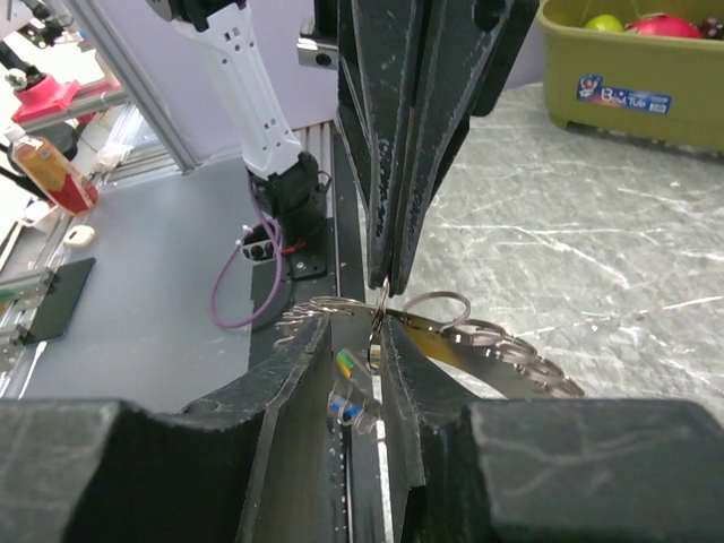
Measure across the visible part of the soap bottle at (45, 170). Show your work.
Real span ≈ 7.1 cm
Opposite edges: (34, 182), (62, 154)
Span in the image = √((62 − 34)² + (182 − 154)²) = 40 px
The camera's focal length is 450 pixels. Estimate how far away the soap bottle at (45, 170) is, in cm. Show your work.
Distance from the camera = focal length × real span / span in the image = 450 × 7.1 / 40 = 79.9 cm
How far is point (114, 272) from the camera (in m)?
0.744
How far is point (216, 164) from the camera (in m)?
0.883
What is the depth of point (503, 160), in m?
0.697
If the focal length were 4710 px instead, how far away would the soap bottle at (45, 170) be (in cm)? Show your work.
Distance from the camera = focal length × real span / span in the image = 4710 × 7.1 / 40 = 836.0 cm
